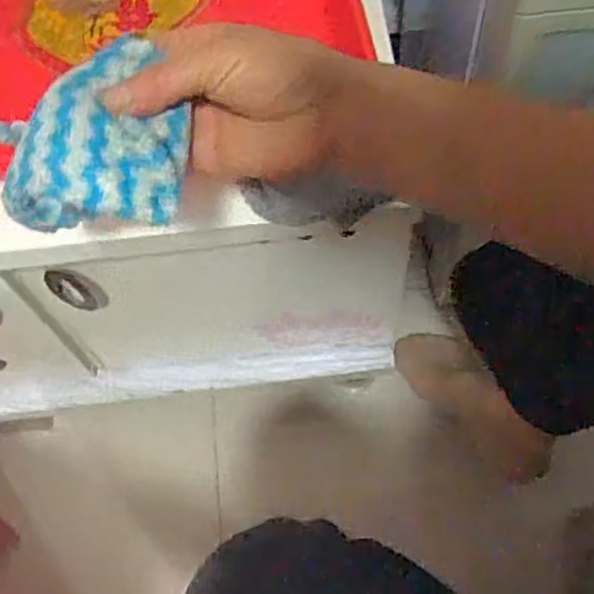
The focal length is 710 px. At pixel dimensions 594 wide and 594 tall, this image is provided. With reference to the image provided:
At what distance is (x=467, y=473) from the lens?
31.63 inches

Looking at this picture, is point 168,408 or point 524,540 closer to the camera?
point 524,540

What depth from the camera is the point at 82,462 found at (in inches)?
33.01

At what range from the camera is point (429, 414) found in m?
0.833

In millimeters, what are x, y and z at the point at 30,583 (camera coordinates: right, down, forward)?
(-287, 307, 796)

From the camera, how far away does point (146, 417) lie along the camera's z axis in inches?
33.39

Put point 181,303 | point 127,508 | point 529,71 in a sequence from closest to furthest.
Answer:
point 529,71, point 181,303, point 127,508

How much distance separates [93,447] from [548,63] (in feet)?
2.100

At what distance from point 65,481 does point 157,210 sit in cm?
61.7

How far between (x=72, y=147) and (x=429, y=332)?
0.637 meters

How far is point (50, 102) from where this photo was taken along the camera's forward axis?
314 mm

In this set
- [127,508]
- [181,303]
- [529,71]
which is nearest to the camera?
[529,71]

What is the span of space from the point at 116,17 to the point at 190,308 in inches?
12.05

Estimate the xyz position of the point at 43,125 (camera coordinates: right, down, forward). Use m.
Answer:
(-0.110, -0.075, 0.308)

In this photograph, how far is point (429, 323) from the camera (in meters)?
0.875

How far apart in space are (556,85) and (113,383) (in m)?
0.525

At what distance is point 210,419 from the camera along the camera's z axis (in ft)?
2.805

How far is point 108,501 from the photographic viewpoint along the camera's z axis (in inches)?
32.90

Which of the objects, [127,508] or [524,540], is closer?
[524,540]

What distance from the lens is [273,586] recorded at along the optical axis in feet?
1.308

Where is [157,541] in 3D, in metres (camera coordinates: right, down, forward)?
(-0.158, 0.277, 0.831)

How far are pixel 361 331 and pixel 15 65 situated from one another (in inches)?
16.76

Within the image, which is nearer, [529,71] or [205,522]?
[529,71]
